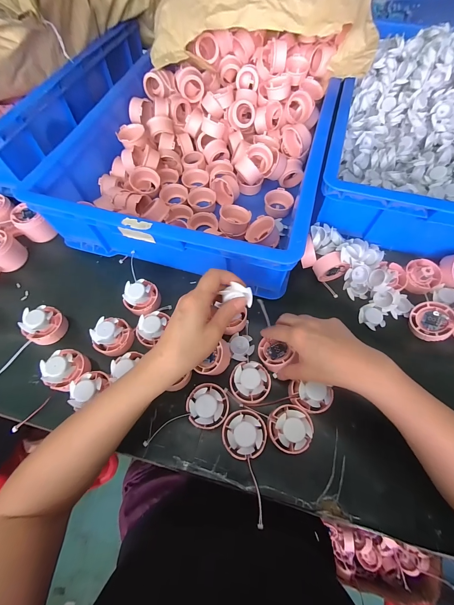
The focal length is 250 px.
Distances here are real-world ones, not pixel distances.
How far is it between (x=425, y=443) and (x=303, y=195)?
1.037 ft

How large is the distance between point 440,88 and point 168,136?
0.546m

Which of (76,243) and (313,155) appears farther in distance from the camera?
(76,243)

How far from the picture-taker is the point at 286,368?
0.330 meters

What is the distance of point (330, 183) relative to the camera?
0.364 metres

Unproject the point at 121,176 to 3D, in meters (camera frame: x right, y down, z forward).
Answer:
(-0.204, -0.244, 0.492)

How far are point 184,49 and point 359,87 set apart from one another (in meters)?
0.354

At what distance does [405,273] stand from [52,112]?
0.699m

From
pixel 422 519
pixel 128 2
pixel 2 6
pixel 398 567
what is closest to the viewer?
pixel 422 519

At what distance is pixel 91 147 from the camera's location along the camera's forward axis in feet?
1.496

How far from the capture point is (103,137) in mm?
474

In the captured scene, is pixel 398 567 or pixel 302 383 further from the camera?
pixel 398 567

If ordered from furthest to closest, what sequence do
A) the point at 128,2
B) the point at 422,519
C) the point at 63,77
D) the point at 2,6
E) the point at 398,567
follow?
1. the point at 398,567
2. the point at 128,2
3. the point at 63,77
4. the point at 2,6
5. the point at 422,519

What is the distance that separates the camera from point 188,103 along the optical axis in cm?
52.4

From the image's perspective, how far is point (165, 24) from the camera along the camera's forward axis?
478mm

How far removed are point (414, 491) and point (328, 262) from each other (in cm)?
30.7

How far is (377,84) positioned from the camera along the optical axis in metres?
0.487

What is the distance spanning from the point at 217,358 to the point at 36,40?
652 millimetres

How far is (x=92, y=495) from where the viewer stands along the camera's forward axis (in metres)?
0.892

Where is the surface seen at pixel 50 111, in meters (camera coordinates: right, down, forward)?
(-0.332, -0.361, 0.480)

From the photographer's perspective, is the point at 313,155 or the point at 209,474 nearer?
the point at 209,474

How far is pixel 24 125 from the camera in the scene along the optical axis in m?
0.437

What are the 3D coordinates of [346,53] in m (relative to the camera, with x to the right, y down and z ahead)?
(0.227, -0.473, 0.475)
